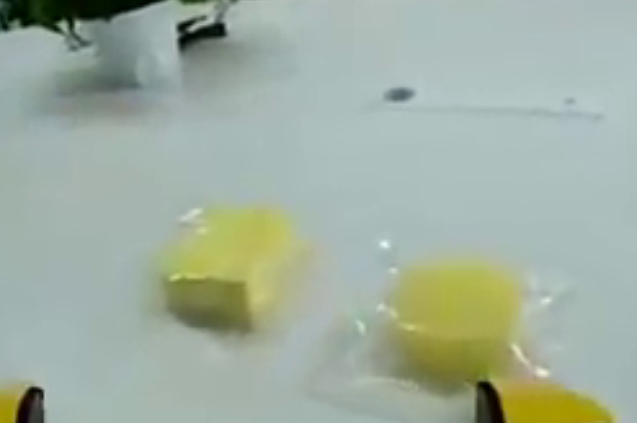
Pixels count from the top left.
Prompt: the paler yellow block at (x=230, y=266) how wide
[millimeters]
Response: About 95 millimeters

Prompt: What's the range from the camera to the round yellow silicone block at (x=457, y=305), in millimeters?
Response: About 295 millimeters

Prompt: how far away is the paler yellow block at (x=230, y=266) from the camera in this shot
[millimeters]
Response: About 368 millimeters

